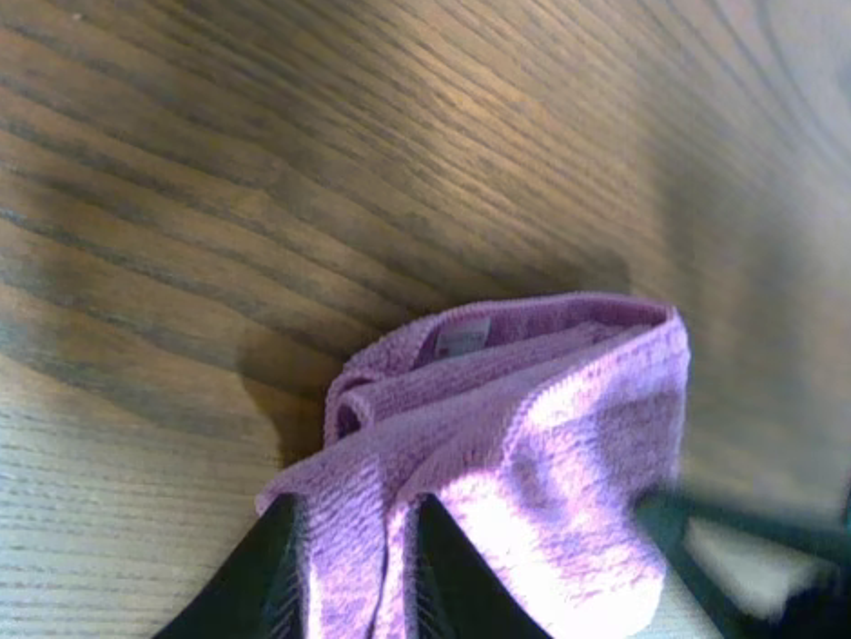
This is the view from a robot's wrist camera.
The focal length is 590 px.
Q: Hey, can you tell whether the gripper is left or right of the white tag in this picture?
A: Left.
Q: Image-frame direction for moving the purple fabric at pixel (525, 427) into line with the gripper: left or right?
A: Left.
